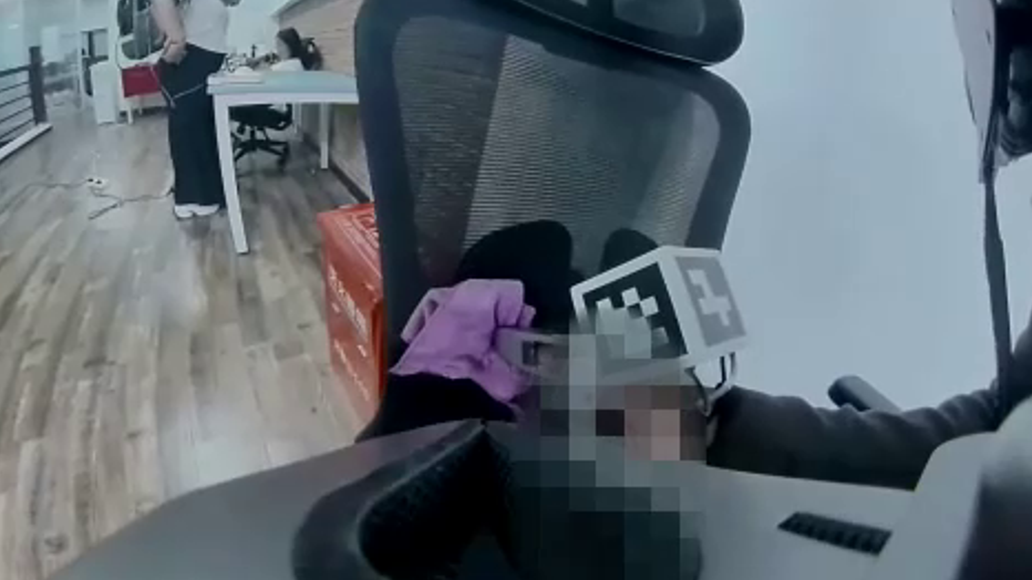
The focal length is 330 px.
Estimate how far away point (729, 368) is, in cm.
16.5
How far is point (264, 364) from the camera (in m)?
0.936
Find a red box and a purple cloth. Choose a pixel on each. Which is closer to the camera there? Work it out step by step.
Red box: pixel (355, 319), depth ≈ 68.0 cm
Purple cloth: pixel (448, 335), depth ≈ 29.4 cm
Comparison: 29.4 < 68.0
Closer to the camera: purple cloth
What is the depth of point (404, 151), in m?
0.303
